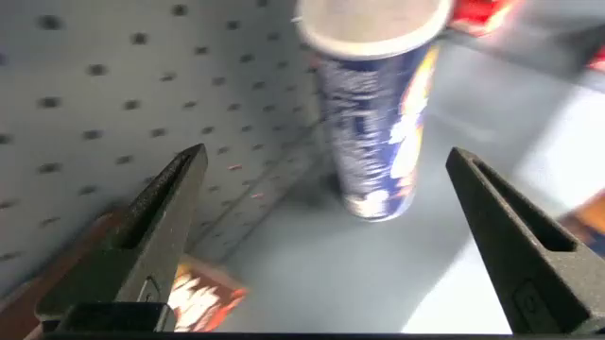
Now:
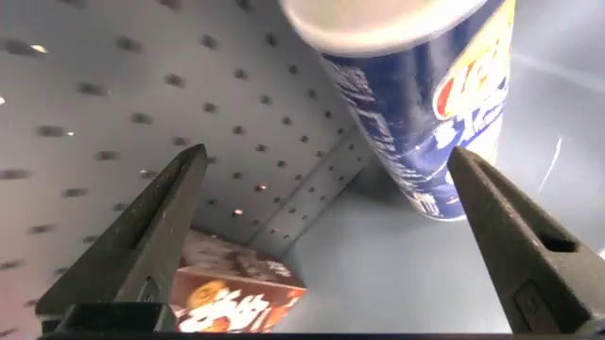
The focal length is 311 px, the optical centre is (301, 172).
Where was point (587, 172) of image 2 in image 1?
hidden
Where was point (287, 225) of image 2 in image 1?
[230, 230]
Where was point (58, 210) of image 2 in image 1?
[18, 189]
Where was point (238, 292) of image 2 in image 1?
[197, 280]
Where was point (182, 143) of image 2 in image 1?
[157, 135]
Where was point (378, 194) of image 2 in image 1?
[312, 202]
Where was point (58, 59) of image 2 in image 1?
[70, 37]
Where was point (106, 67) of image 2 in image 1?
[110, 53]
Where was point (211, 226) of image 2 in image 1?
hidden
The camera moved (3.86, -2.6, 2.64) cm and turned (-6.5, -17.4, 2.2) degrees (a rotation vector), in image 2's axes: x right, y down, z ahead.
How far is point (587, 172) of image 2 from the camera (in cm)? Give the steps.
Same point in image 1: hidden, so can't triangulate
Depth ≈ 21.2 cm
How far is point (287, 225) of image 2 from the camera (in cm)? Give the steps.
Same point in image 1: (230, 230)
Lens distortion: small
With the camera's turn undone = (230, 230) rotated by (6.5, 17.4, -2.2) degrees = (328, 194)
Parallax in x = 328 − 287 = 41 px
Pixels from centre = 328 − 301 = 27 px
Depth = (focal length × move right − pixels from centre × move ahead) ÷ parallax = (311 × 3.86 − 27 × 2.64) ÷ 41 = (1200.46 − 71.28) ÷ 41 = 1129.18 ÷ 41 = 27.5 cm
